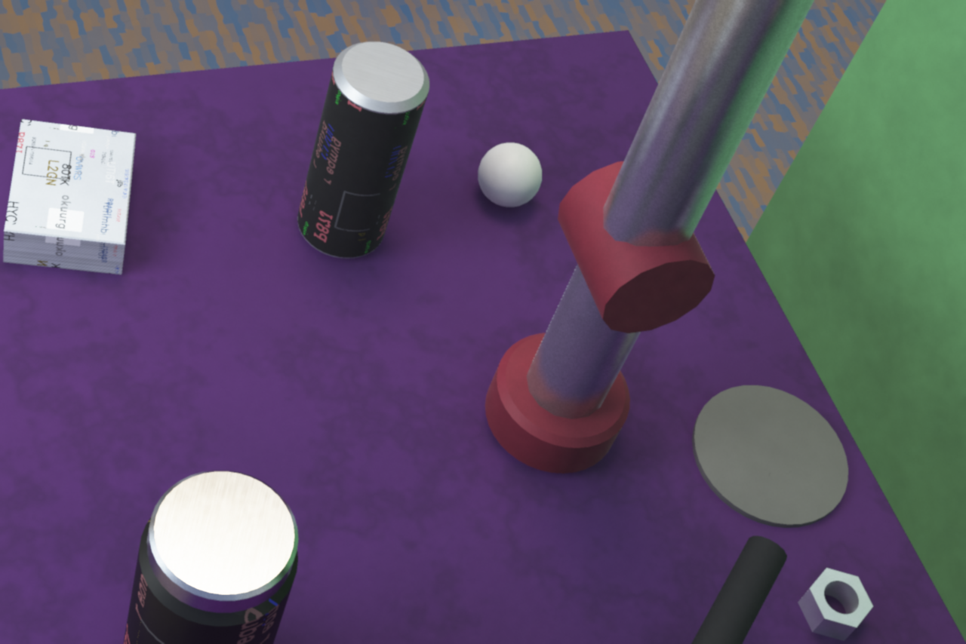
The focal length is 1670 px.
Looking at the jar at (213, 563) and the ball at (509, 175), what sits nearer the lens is the jar.
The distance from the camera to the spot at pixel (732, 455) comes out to 96.7 centimeters.
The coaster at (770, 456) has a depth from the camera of 97.3 centimeters.
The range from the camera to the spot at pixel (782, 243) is 145.5 centimeters.
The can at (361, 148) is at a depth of 90.8 centimeters.
